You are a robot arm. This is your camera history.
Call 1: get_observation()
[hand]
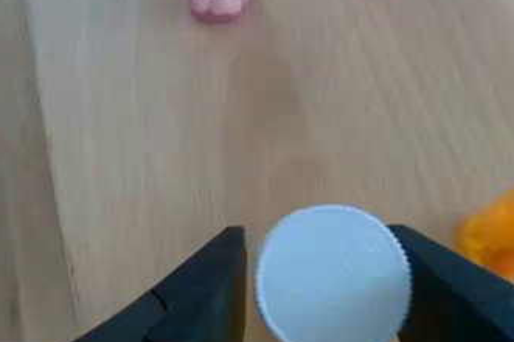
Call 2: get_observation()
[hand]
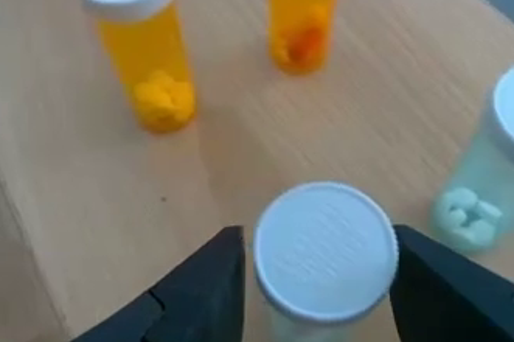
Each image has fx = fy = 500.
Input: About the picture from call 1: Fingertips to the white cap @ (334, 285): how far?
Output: 0.026 m
